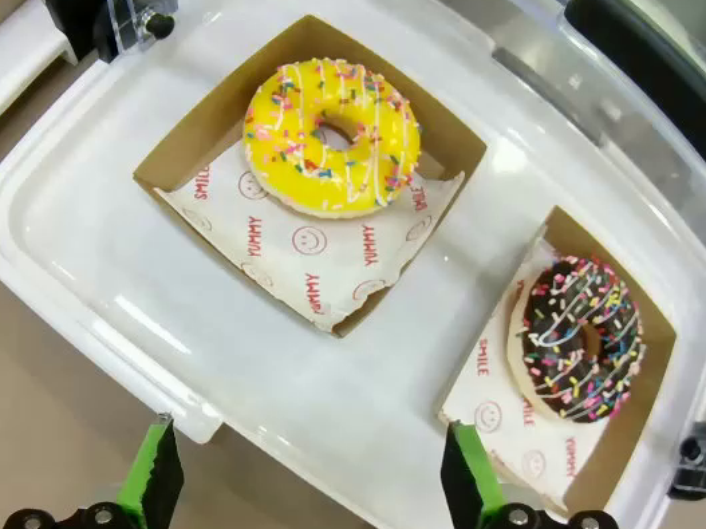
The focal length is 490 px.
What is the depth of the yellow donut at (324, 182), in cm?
25.2
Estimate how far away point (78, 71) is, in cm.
26.3
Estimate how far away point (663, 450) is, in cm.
24.8
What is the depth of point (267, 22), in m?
0.276
